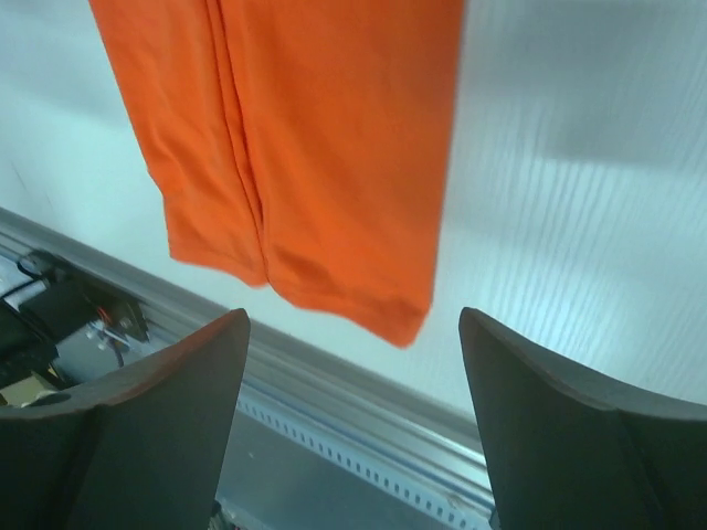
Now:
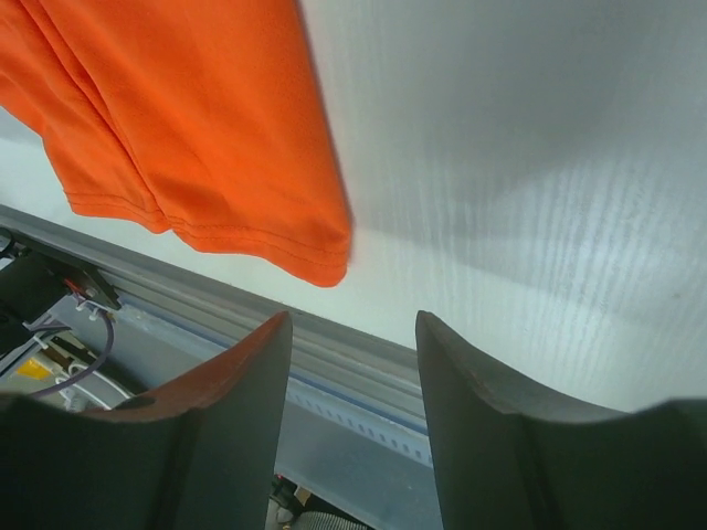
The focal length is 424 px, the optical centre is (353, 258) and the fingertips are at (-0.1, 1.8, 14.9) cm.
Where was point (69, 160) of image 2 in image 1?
[186, 219]
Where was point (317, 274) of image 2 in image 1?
[397, 337]
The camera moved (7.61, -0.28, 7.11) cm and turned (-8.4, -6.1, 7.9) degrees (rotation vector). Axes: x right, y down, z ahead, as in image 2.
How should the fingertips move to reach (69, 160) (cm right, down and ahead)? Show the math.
Match in image 1: (186, 219)
Lens distortion: small
Corrected for the turn = (186, 219) rotated by (8.4, 6.1, -7.9) degrees = (225, 178)
Disparity in x = 225 - 69 = 156 px
Pixels from centre = 225 - 353 = -128 px
Depth = (focal length * move right - pixels from centre * move ahead) / disparity = (424 * 7.61 - (-128) * 7.11) / 156 = (3226.64 - (-910.08)) / 156 = 4136.72 / 156 = 26.5 cm
Right of the camera ~ -18.0 cm
Down from the camera ~ -6.1 cm
Offset = (right, down, depth) - fingertips = (-18.0, -6.1, 26.5) - (-0.1, 1.8, 14.9) = (-17.9, -7.9, 11.6) cm
Between the fingers? no
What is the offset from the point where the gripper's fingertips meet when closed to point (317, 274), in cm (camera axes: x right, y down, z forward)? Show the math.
Match in image 1: (397, 337)
Lens distortion: small
Corrected for the turn = (397, 337) rotated by (8.4, 6.1, -7.9) degrees = (448, 265)
Disparity in x = 448 - 317 = 131 px
Pixels from centre = 448 - 353 = 95 px
Depth = (focal length * move right - pixels from centre * move ahead) / disparity = (424 * 7.61 - 95 * 7.11) / 131 = (3226.64 - 675.45) / 131 = 2551.19 / 131 = 19.5 cm
Right of the camera = (x - centre x) * depth / focal length = (317 - 353) * 19.5 / 424 = -1.7 cm
Down from the camera = (y - centre y) * depth / focal length = (274 - 258) * 19.5 / 424 = 0.7 cm
Offset = (right, down, depth) - fingertips = (-1.7, 0.7, 19.5) - (-0.1, 1.8, 14.9) = (-1.6, -1.1, 4.6) cm
Between the fingers? no
